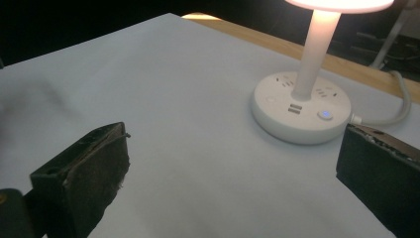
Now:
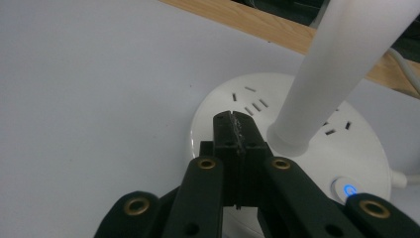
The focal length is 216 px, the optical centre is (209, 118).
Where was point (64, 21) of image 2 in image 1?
[187, 46]
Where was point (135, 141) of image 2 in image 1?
[225, 98]
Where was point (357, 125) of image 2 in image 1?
[339, 95]
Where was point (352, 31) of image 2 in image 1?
[312, 41]
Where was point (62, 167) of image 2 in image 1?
[193, 103]
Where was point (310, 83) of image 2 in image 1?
[304, 62]
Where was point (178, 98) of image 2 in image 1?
[247, 84]
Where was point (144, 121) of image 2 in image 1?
[229, 91]
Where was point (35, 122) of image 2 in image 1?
[179, 87]
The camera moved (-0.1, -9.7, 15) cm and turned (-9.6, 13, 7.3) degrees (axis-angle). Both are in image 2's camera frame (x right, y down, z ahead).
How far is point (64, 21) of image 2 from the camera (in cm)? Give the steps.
Same point in image 1: (187, 46)
Lens distortion: small
Without the rotation = (187, 46) rotated by (9.6, -13, -7.3) degrees = (119, 5)
Parallax in x = 119 - 64 = 55 px
Pixels from centre = 119 - 209 = -90 px
Depth = (focal length * move right - pixels from centre * move ahead) / parallax = (216 * (-0.1) - (-90) * 15) / 55 = (-21.6 - (-1350)) / 55 = 1328.4 / 55 = 24.2 cm
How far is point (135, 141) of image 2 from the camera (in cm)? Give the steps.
Same point in image 1: (225, 98)
Lens distortion: small
Without the rotation = (225, 98) rotated by (9.6, -13, -7.3) degrees = (170, 61)
Parallax in y = 61 - 141 = -80 px
Pixels from centre = 61 - 118 = -57 px
Depth = (focal length * move down - pixels from centre * move ahead) / parallax = (216 * (-9.7) - (-57) * 15) / (-80) = (-2095.2 - (-855)) / (-80) = -1240.2 / (-80) = 15.5 cm
